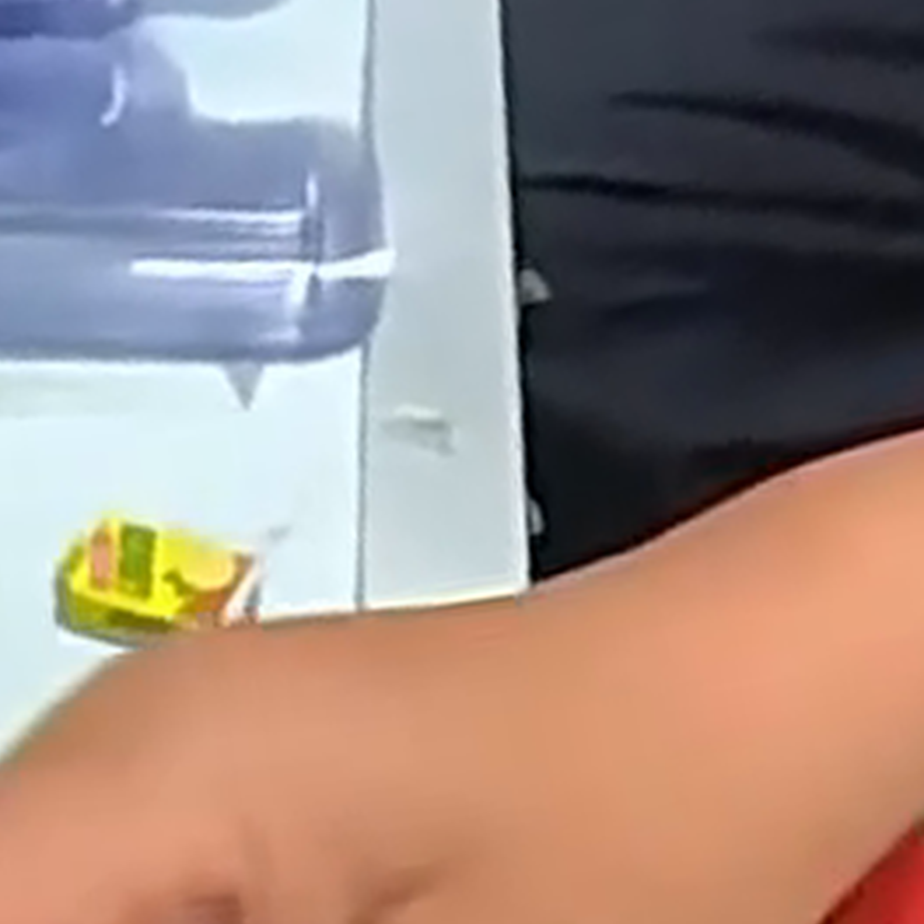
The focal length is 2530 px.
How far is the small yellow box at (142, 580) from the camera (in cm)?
36.5
